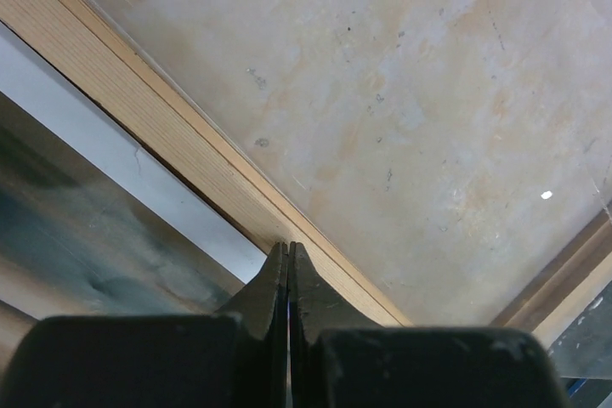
**Question:** From the tips of the fingers, how far forward along the approach axis is the strip at pixel (93,59) (centimetres)? Return JSON.
**Answer:** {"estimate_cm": 3.8}

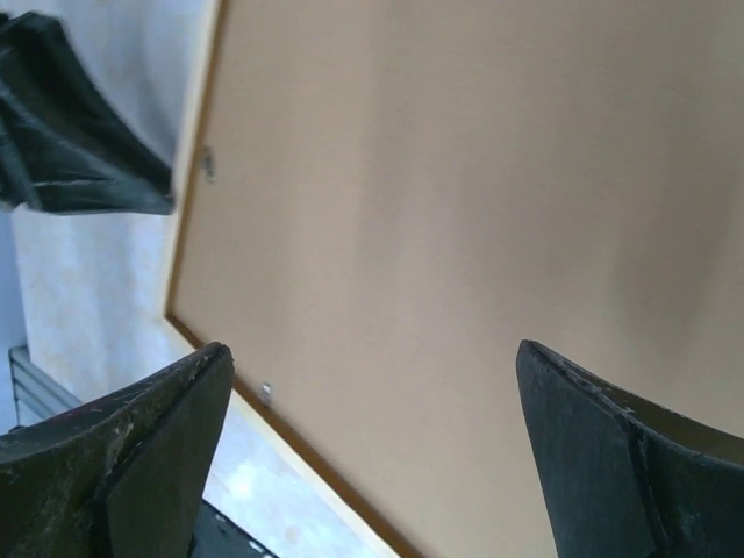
**Question:** From the tips of the fingers, how far forward along the approach axis is the brown board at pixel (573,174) (centimetres)? Return JSON.
**Answer:** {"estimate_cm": 7.9}

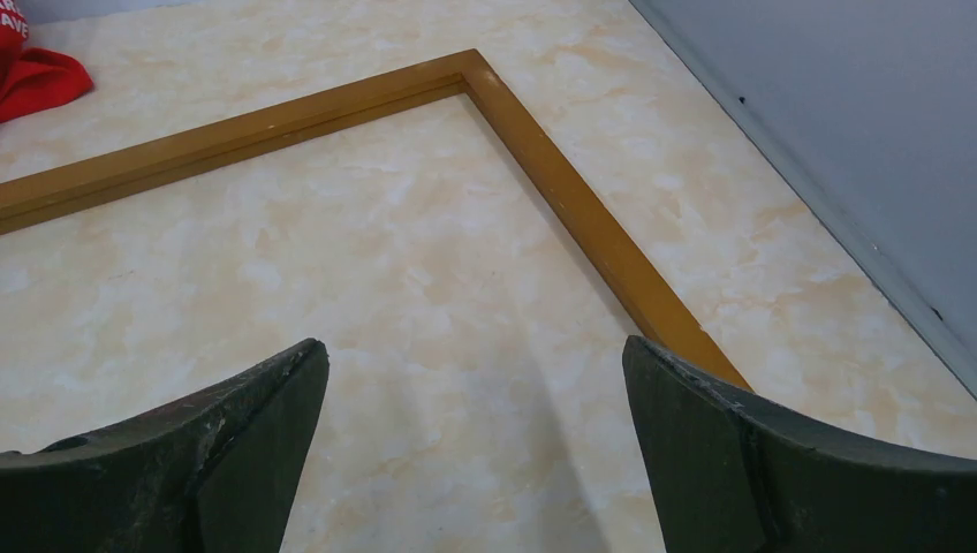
**Question:** From the tips of the fingers, how far forward along the approach axis is the frame strip (centimetres)? Return JSON.
**Answer:** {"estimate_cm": 13.7}

